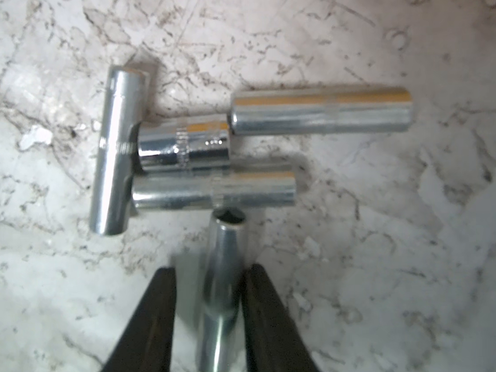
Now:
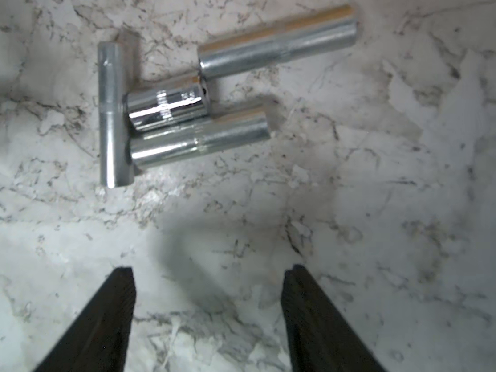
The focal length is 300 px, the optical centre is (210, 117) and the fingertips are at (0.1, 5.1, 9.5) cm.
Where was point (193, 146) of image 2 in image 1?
[207, 198]
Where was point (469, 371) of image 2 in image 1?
out of view
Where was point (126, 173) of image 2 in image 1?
[122, 215]
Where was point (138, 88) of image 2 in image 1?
[148, 121]
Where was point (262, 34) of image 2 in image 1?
[310, 100]
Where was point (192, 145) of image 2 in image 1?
[205, 198]
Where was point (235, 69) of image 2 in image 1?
[271, 132]
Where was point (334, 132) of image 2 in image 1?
[355, 211]
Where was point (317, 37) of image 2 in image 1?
[368, 117]
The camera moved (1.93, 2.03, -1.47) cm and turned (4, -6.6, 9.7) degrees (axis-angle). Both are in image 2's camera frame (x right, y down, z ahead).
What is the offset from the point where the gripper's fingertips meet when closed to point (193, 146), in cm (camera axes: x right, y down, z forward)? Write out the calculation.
Same point in image 1: (207, 198)
Lens distortion: small
Corrected for the turn = (207, 198) rotated by (-4, 6.6, -9.7) degrees = (258, 218)
Parallax in y = 218 - 146 = 72 px
Pixels from centre = 218 - 117 = 101 px
Depth = (focal length * move down - pixels from centre * move ahead) / parallax = (300 * 2.03 - 101 * (-1.47)) / 72 = (609 - (-148.47)) / 72 = 757.47 / 72 = 10.5 cm
Right of the camera = (x - centre x) * depth / focal length = (193 - 210) * 10.5 / 300 = -0.6 cm
Down from the camera = (y - centre y) * depth / focal length = (146 - 117) * 10.5 / 300 = 1.0 cm
From the fingertips = (right, down, depth) - fingertips = (-0.6, 1.0, 10.5) - (0.1, 5.1, 9.5) = (-0.7, -4.1, 1.0) cm
If I closed now, would that point be between the fingertips? no
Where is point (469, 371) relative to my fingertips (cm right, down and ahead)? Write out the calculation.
Same point in image 1: out of view, so can't triangulate
Depth ~ 10.0 cm
Right of the camera ~ 8.7 cm
Down from the camera ~ 7.9 cm
From the fingertips = (right, down, depth) - fingertips = (8.7, 7.9, 10.0) - (0.1, 5.1, 9.5) = (8.6, 2.8, 0.5) cm
If I closed now, would that point be between the fingertips? no
